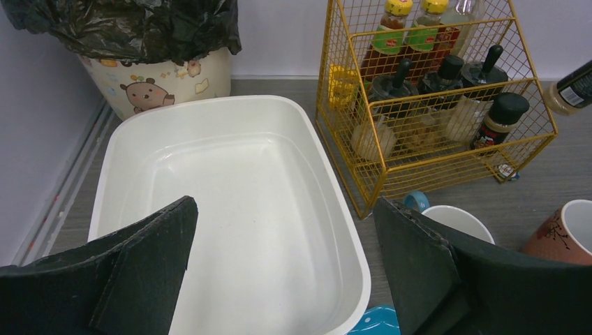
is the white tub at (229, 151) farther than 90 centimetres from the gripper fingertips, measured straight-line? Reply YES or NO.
NO
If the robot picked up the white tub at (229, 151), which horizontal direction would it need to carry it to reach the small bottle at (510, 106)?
right
